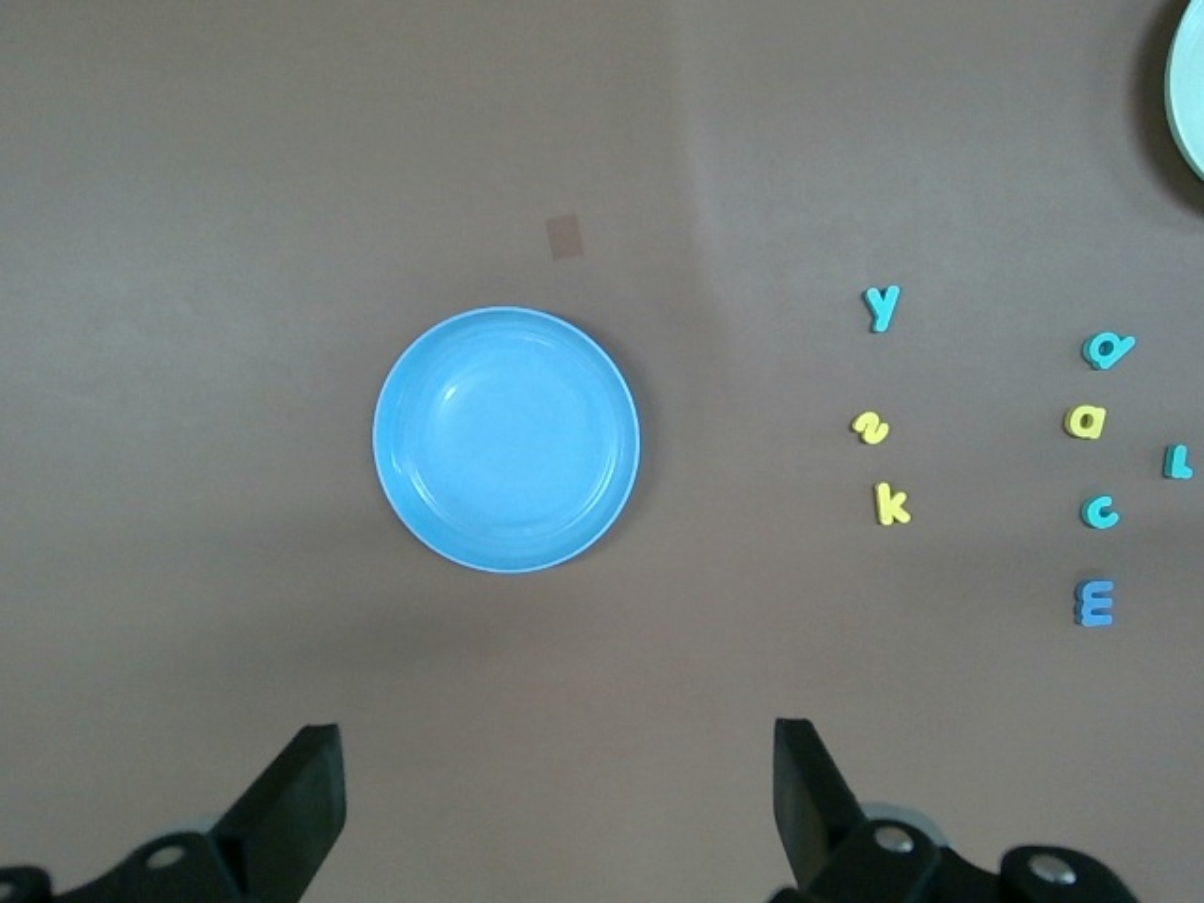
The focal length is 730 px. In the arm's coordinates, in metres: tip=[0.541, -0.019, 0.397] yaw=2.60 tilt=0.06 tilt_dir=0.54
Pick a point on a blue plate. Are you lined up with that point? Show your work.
Blue plate: at (505, 439)
Spot straight below the gripper: (609, 469)
Gap right in the picture ~ -0.080 m
Gap up in the picture ~ 0.024 m
Picture right, in the arm's axes = (cos(yaw), sin(yaw)) = (cos(2.60), sin(2.60)) = (-0.857, 0.516)
Picture up, in the arm's axes = (-sin(yaw), cos(yaw)) = (-0.516, -0.857)
Move = gap right * picture right + gap up * picture up = -0.080 * (-0.857, 0.516) + 0.024 * (-0.516, -0.857) = (0.056, -0.062) m
Goal = tip + move = (0.541, -0.019) + (0.056, -0.062) = (0.597, -0.081) m
Length of the move = sqrt(0.056**2 + (-0.062)**2) = 0.084 m
Lined up (within 0.02 m)? 0.084 >= 0.02, so no
